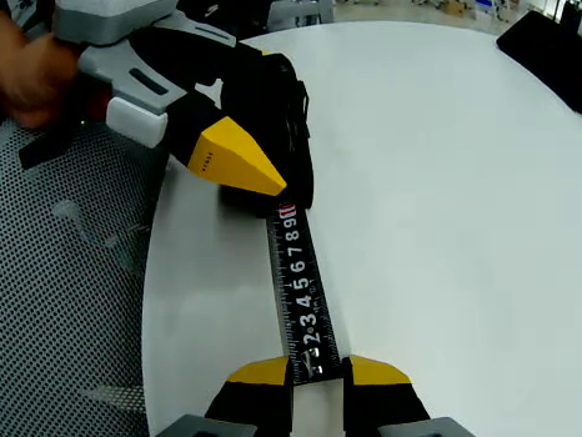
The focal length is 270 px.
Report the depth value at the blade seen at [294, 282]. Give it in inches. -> Around 4.9 inches.
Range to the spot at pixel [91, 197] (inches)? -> Somewhere near 7.0 inches.
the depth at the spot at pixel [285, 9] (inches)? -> 28.4 inches, roughly.
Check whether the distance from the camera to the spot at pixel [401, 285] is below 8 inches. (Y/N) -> Y
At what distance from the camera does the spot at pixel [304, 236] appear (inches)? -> Close to 5.4 inches.
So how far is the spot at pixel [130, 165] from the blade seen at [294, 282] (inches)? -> About 7.8 inches.
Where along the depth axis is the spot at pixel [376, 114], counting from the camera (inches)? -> 8.5 inches, roughly.
